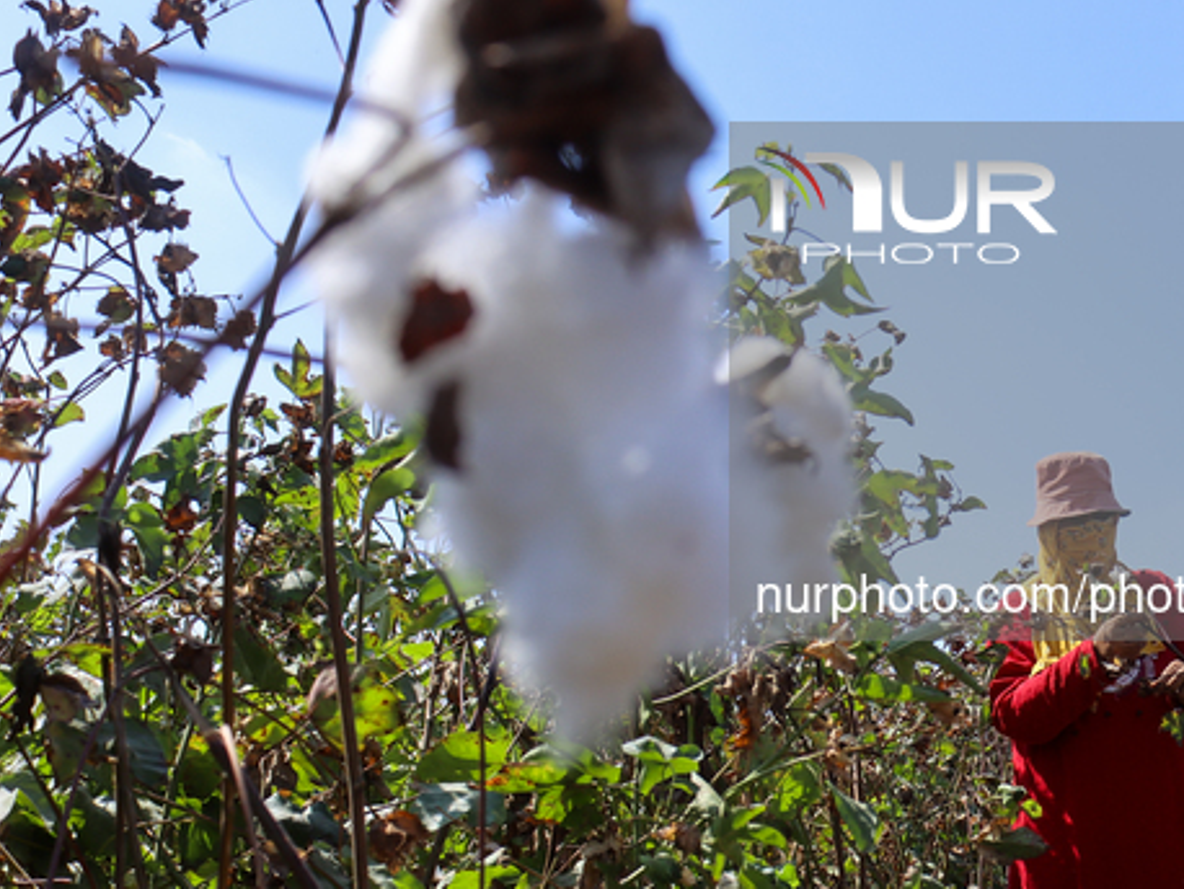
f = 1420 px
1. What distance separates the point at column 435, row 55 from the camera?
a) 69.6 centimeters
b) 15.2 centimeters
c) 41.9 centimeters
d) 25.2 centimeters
a) 69.6 centimeters
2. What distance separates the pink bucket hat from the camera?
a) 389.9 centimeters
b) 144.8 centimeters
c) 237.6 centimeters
a) 389.9 centimeters
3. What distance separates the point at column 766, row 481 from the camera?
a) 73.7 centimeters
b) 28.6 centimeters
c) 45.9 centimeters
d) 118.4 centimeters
a) 73.7 centimeters
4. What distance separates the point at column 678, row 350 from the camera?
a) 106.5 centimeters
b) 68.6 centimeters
b) 68.6 centimeters
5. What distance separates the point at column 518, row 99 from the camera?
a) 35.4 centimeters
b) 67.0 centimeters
b) 67.0 centimeters
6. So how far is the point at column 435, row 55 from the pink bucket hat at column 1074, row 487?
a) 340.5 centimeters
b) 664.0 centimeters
a) 340.5 centimeters
